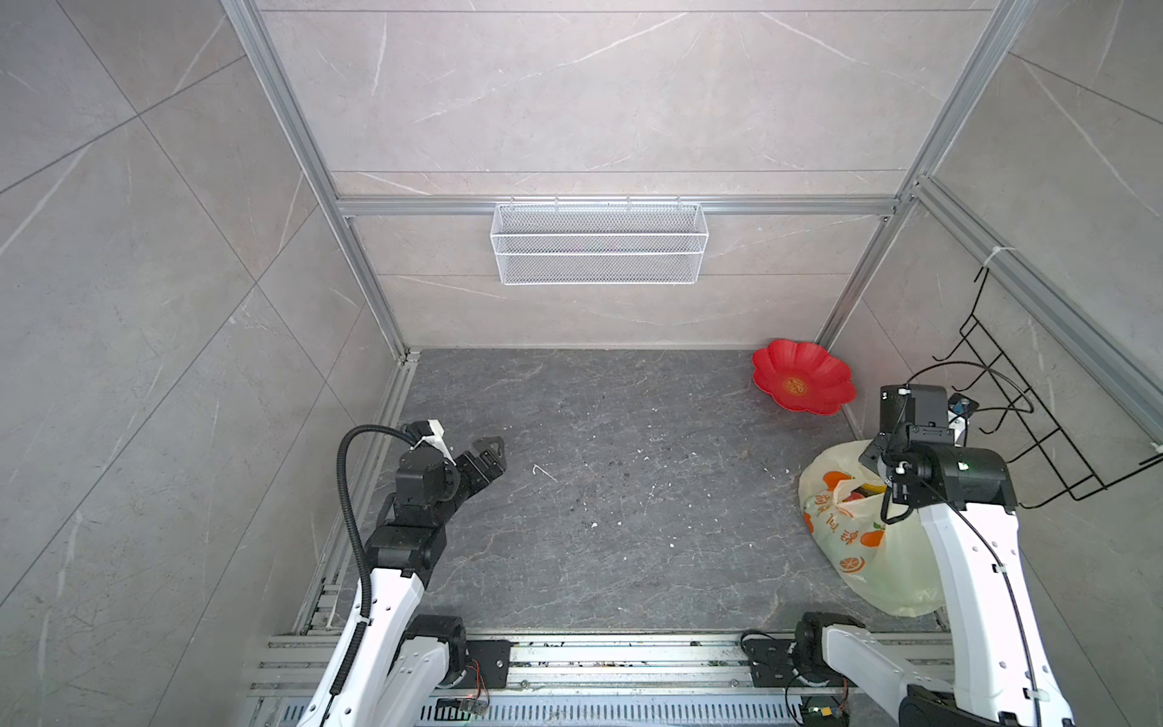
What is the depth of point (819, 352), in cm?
117.1
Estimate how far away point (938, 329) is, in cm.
87.1
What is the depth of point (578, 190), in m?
0.93
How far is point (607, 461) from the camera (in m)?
1.00
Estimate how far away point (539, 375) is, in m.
1.18
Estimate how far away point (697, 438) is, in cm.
105.0
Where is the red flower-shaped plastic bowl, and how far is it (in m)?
(799, 376), 1.168 m
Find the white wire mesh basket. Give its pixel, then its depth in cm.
(626, 249), 95.7 cm
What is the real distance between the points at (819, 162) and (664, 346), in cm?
56.1
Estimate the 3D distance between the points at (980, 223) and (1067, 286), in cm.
18.7
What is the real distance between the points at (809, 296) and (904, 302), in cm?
21.6
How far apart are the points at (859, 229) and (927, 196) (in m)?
0.15
